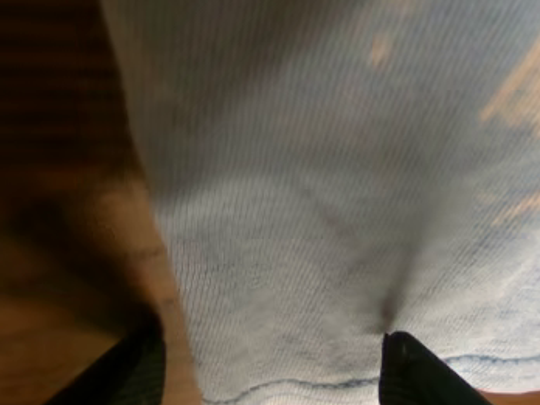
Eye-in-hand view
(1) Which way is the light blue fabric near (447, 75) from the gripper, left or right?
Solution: Looks like right.
